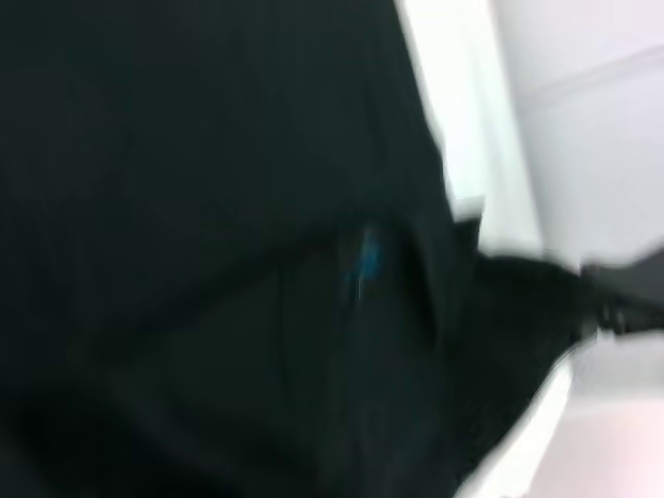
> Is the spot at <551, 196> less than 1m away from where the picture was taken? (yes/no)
Yes
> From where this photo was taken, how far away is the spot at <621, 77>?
0.783m
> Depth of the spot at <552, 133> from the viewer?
0.834m
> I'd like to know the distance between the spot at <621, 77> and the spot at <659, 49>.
0.050m
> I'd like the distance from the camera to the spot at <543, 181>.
0.852m
